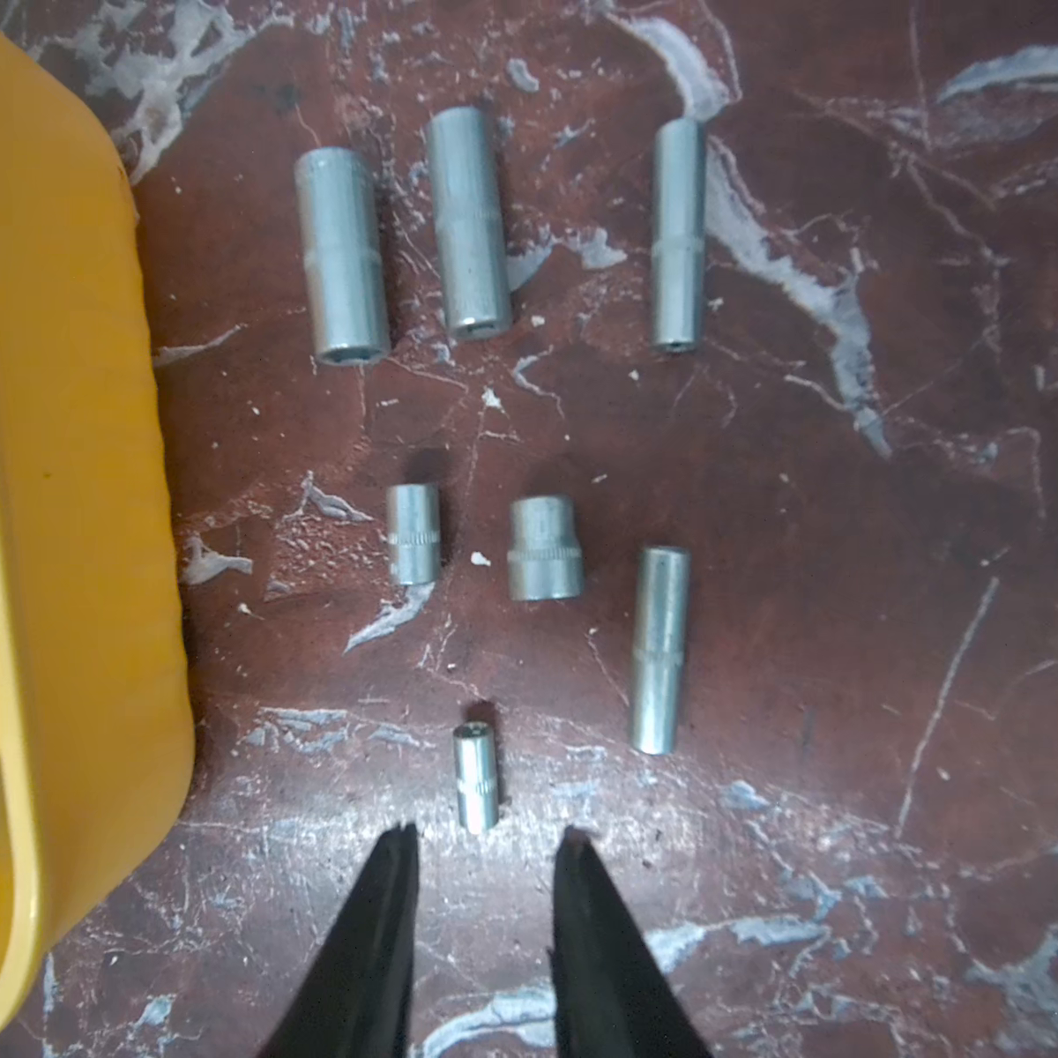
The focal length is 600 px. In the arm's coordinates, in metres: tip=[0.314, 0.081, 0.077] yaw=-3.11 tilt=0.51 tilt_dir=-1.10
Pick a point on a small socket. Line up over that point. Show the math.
Small socket: at (476, 778)
Going straight down, the gripper lands at: (540, 720)
Gap right in the picture ≈ -0.015 m
Gap up in the picture ≈ -0.014 m
Picture right, in the arm's axes = (cos(yaw), sin(yaw)) = (cos(-3.11), sin(-3.11)) = (-1.000, -0.032)
Picture up, in the arm's axes = (-sin(yaw), cos(yaw)) = (0.032, -1.000)
Move = gap right × picture right + gap up × picture up = -0.015 × (-1.000, -0.032) + (-0.014) × (0.032, -1.000) = (0.015, 0.014) m
Goal = tip + move = (0.314, 0.081) + (0.015, 0.014) = (0.329, 0.095) m
Length of the move = √(0.015² + 0.014²) = 0.021 m
Lined up before moving (within 0.02 m)? 0.021 ≥ 0.02, so no
